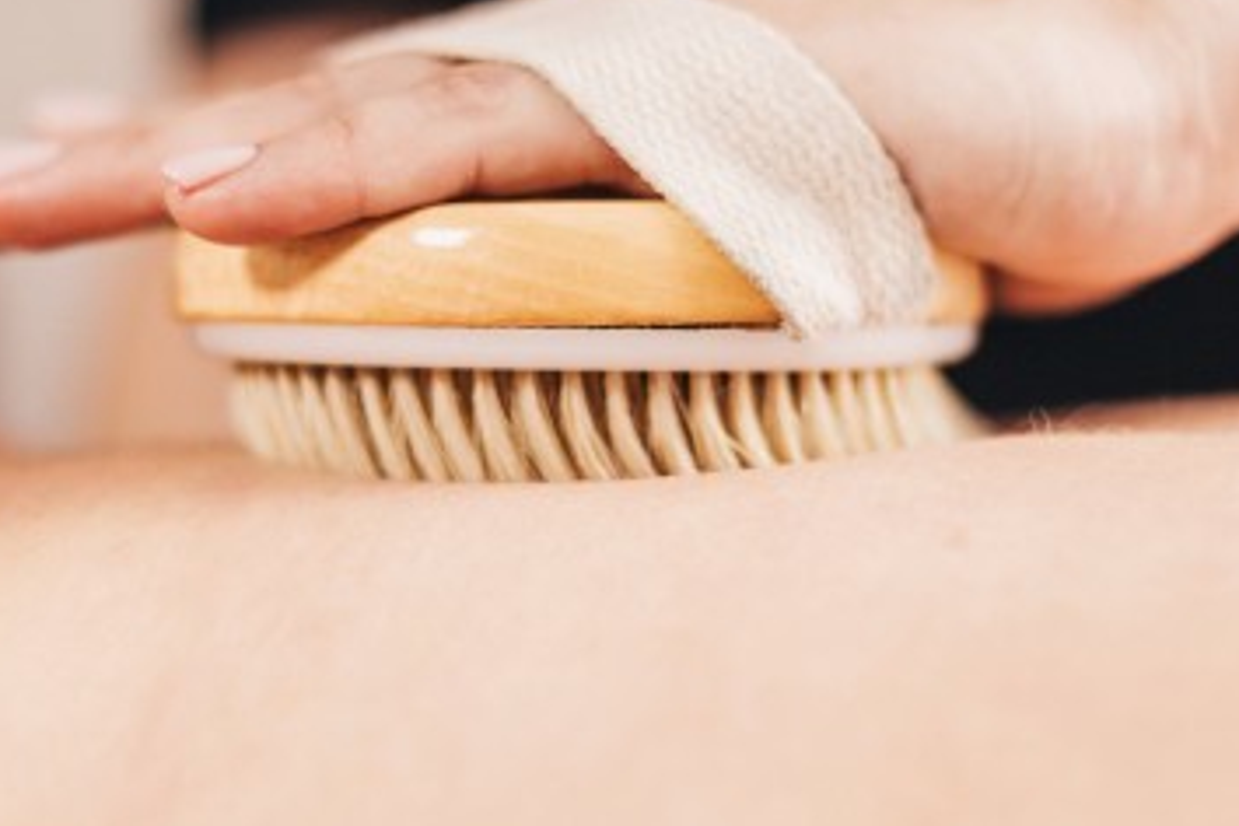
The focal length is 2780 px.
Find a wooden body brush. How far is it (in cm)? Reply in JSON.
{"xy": [554, 348], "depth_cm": 37.8}
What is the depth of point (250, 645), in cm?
35.2
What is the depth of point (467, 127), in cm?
39.3
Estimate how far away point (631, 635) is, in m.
0.337
